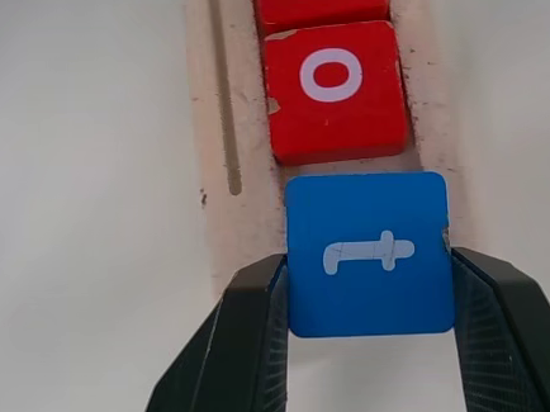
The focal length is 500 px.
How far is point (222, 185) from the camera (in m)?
0.115
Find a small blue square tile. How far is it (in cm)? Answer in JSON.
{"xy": [366, 233], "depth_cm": 9.6}
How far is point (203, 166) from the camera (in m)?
0.116
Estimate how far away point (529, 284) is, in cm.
7.6
